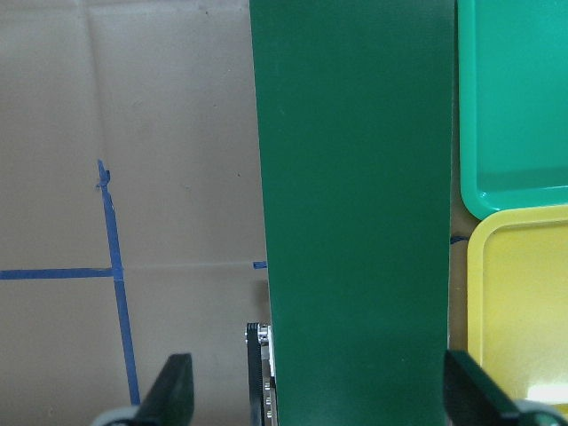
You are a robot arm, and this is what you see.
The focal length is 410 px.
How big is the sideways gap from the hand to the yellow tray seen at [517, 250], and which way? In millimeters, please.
right 213 millimeters

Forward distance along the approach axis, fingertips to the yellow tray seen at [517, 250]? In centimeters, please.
23.9 centimeters

